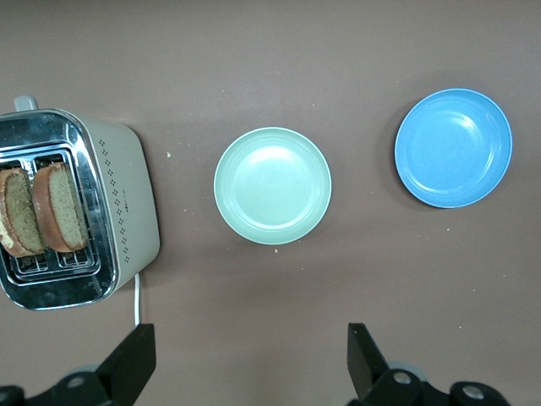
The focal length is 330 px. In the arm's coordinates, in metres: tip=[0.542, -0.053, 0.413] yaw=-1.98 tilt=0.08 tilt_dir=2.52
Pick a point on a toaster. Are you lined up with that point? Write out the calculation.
Toaster: at (130, 194)
Where the gripper would land: (271, 203)
Error right in the image ≈ -0.204 m
Error up in the image ≈ 0.029 m
Image right, in the arm's axes = (cos(yaw), sin(yaw)) = (cos(-1.98), sin(-1.98)) = (-0.398, -0.917)
Image up, in the arm's axes = (-sin(yaw), cos(yaw)) = (0.917, -0.398)
Move = error right · image right + error up · image up = -0.204 · (-0.398, -0.917) + 0.029 · (0.917, -0.398) = (0.108, 0.176) m
New position = tip + move = (0.542, -0.053) + (0.108, 0.176) = (0.650, 0.123) m
Length of the move = √(0.108² + 0.176²) = 0.206 m
Lined up (within 0.02 m)? 0.206 ≥ 0.02, so no
